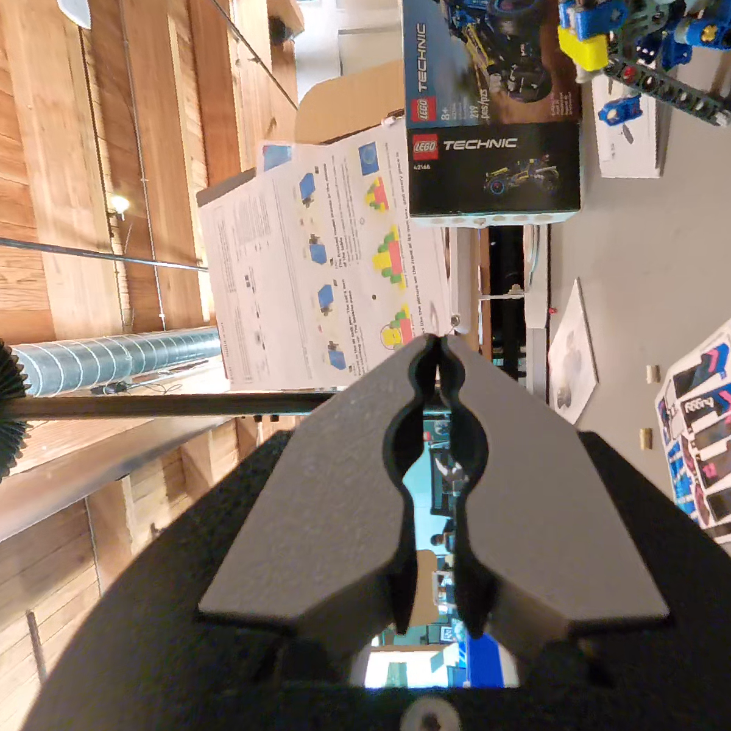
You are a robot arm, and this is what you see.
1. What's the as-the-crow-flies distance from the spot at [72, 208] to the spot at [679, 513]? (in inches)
Straight line: 159.0in.
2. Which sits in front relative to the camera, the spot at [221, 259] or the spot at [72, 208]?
That would be the spot at [221, 259].
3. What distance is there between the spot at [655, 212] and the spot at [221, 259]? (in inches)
My estimate is 25.6in.
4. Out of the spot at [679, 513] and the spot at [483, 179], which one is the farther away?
The spot at [483, 179], by depth.
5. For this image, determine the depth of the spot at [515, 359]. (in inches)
The depth is 67.2in.
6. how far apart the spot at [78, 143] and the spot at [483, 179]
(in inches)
Around 148.8in.
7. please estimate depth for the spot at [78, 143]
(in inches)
136.5in from the camera.
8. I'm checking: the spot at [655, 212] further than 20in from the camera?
No
